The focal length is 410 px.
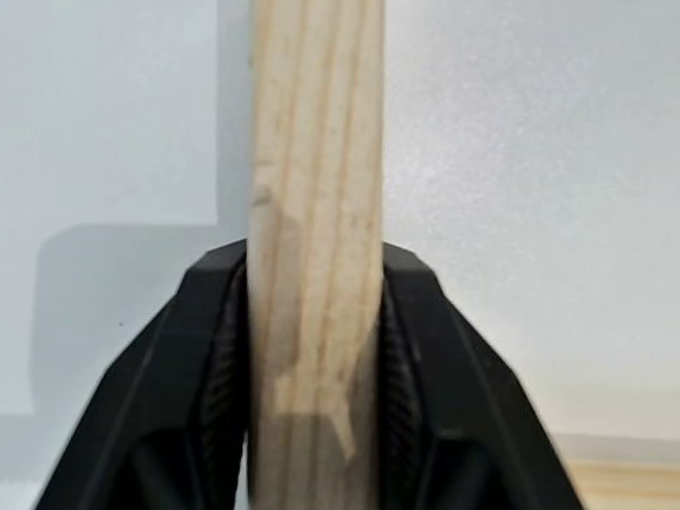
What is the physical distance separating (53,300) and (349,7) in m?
0.104

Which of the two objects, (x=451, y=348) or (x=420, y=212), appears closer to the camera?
(x=451, y=348)

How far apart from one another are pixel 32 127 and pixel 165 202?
42 mm

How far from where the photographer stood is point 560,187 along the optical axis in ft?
0.394

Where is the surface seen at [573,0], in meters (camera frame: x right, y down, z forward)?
(0.066, -0.073, 0.120)

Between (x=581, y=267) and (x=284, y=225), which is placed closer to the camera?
(x=284, y=225)

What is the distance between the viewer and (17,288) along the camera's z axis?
10.7 centimetres

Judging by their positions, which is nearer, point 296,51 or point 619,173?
point 296,51

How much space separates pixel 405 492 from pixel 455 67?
0.106 metres

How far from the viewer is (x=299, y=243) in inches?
2.71

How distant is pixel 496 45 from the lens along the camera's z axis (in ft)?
0.387

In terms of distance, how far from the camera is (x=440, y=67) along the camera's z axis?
0.382 feet

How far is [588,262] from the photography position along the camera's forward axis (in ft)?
0.395

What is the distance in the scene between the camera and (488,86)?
118 millimetres

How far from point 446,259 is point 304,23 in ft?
0.234

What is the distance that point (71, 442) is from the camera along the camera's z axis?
54 mm

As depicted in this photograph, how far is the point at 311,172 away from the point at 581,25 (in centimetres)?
10.3

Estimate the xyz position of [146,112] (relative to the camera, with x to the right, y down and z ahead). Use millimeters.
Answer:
(-54, -40, 111)

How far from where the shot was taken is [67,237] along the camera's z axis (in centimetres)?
10.9

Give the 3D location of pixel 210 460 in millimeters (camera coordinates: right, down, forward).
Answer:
(-18, 28, 57)
